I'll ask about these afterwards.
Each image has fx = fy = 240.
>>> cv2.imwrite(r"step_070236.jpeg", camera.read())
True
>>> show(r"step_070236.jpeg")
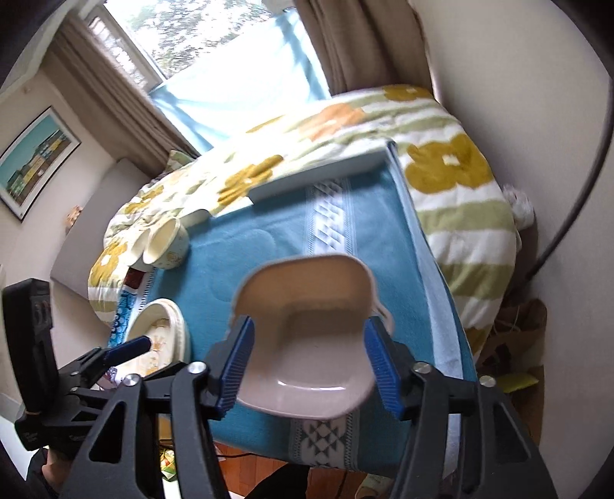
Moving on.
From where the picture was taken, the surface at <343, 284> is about twenty-four centimetres away.
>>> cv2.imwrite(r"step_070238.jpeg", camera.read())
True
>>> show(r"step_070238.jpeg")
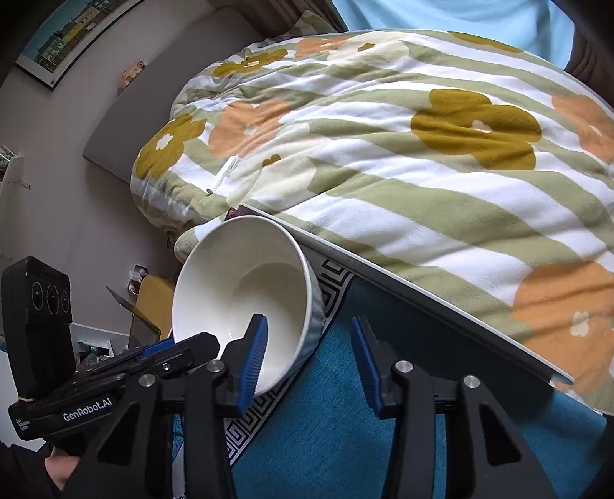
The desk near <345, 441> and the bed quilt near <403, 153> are forty-three centimetres apart.
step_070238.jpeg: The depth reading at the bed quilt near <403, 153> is thirty-seven centimetres.
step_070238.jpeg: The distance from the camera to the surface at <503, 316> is twenty-two centimetres.
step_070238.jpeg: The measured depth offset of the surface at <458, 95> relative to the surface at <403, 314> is nineteen centimetres.
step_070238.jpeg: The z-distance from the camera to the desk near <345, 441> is thirteen centimetres.
